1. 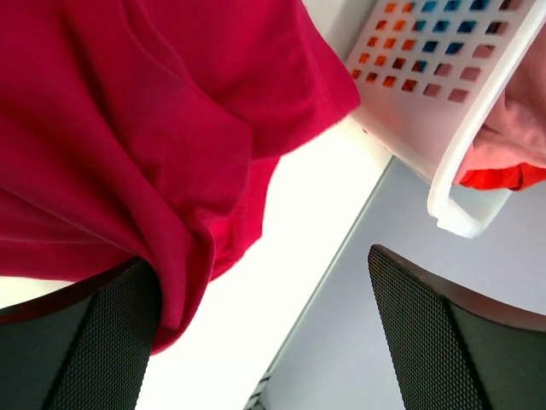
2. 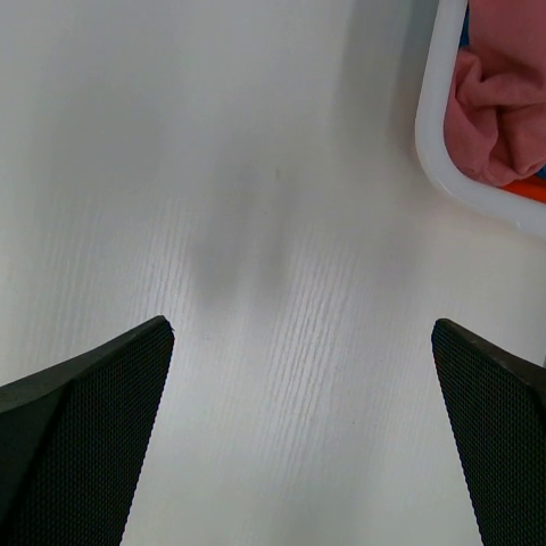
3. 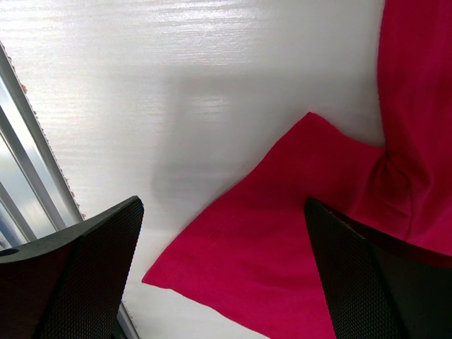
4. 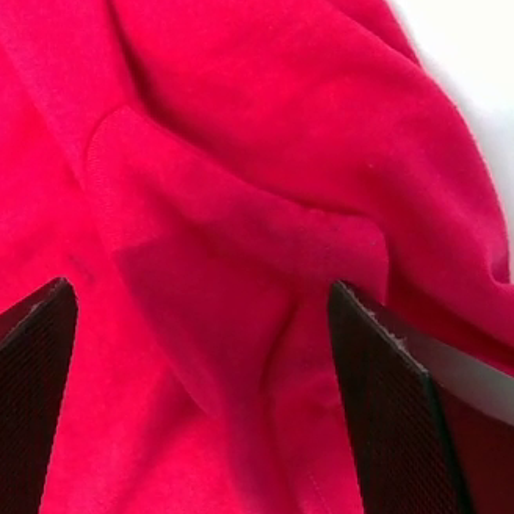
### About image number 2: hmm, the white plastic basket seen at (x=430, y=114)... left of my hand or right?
right

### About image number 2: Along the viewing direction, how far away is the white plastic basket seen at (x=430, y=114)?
20.8 cm

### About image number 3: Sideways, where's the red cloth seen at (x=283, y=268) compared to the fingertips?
4.0 cm right

